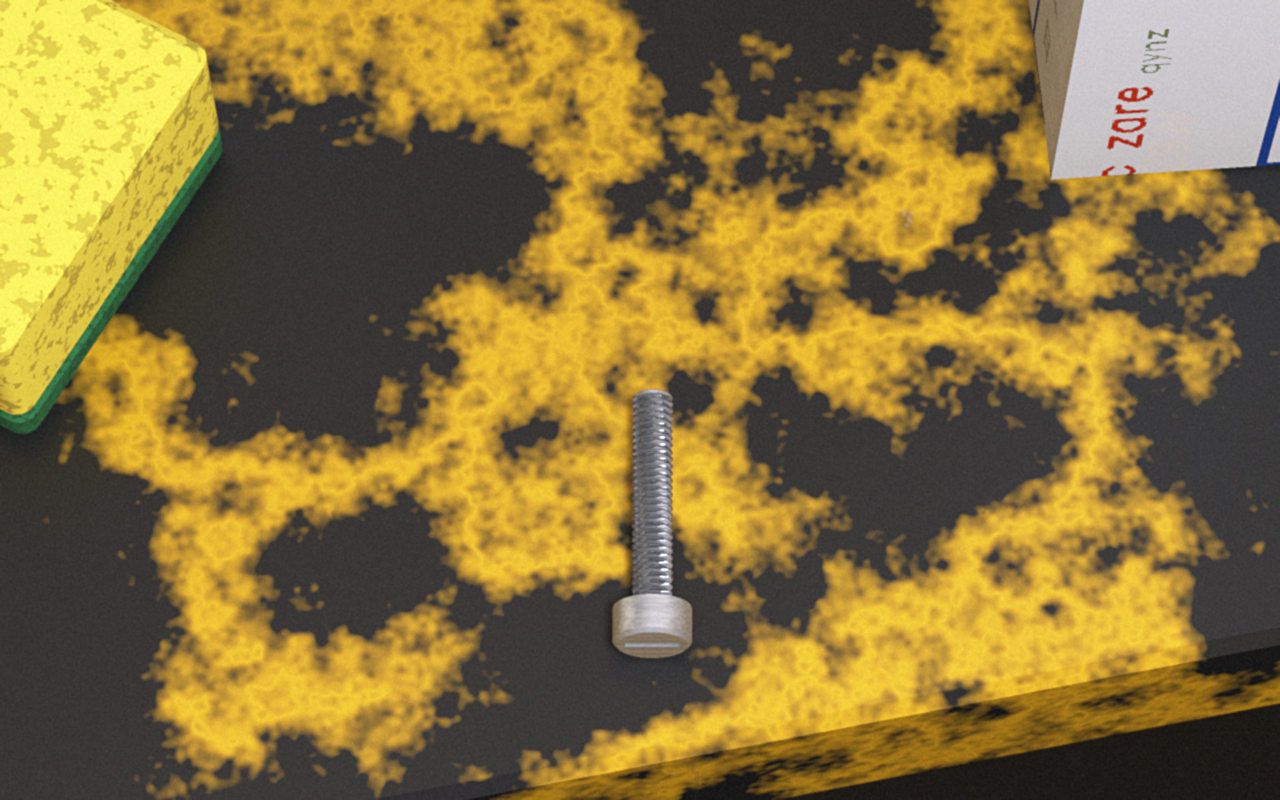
**If you measured straight from the spot at (x=348, y=794) to the bolt near (x=652, y=599) with a ruler, what would you get?**
Approximately 0.051 metres.

**For this image, determine the depth of the bolt near (x=652, y=599).**
Approximately 0.638 metres.

**What is the distance between the camera and the spot at (x=348, y=794)?**
Approximately 0.638 metres.

**Say the depth of the spot at (x=1155, y=134).**
Approximately 0.667 metres.

**Distance, the spot at (x=1155, y=134) to the spot at (x=92, y=302)?**
Approximately 0.159 metres.

**Are the camera and the spot at (x=92, y=302) separated by more than 0.5 metres?**
Yes.

**Guess how far the spot at (x=622, y=310) is from the lens.**
Approximately 0.670 metres.

**the depth at the spot at (x=1227, y=127)?**
Approximately 0.666 metres.

